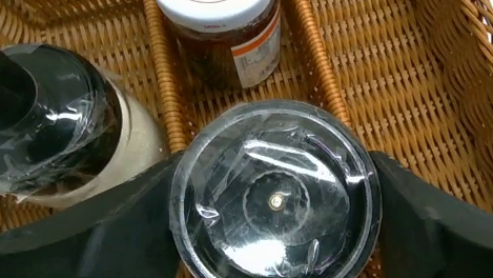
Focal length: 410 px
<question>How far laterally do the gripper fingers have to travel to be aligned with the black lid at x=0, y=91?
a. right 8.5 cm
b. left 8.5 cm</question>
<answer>b</answer>
